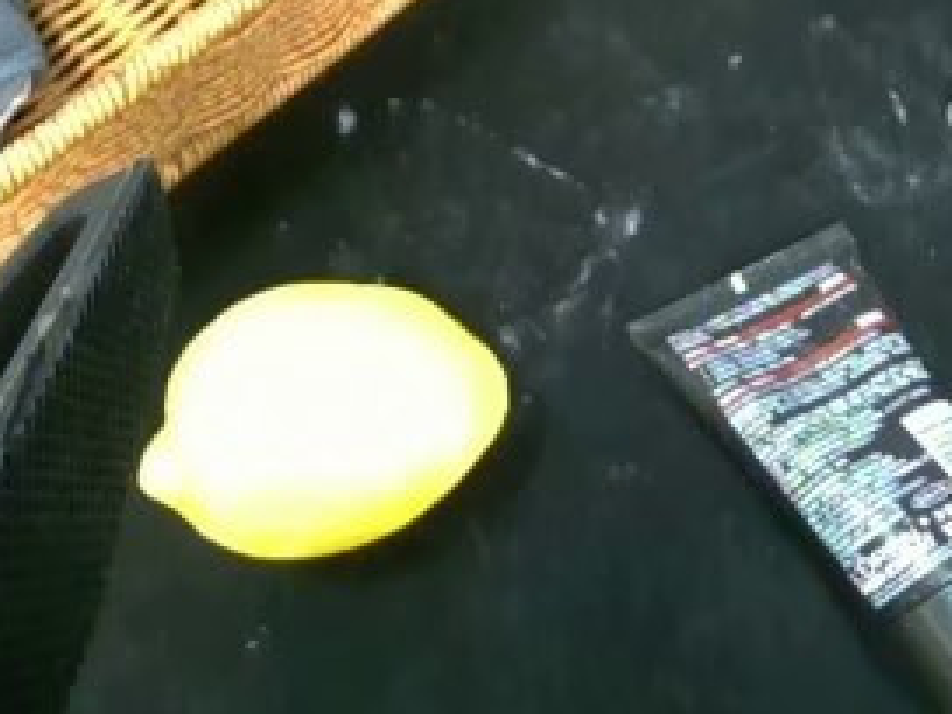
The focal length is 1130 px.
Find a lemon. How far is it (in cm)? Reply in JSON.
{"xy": [334, 386], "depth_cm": 26.0}
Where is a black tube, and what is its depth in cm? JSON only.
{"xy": [785, 351], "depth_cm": 31.8}
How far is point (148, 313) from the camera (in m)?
0.11
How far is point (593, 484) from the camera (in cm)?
31.3
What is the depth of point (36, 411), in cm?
8.5
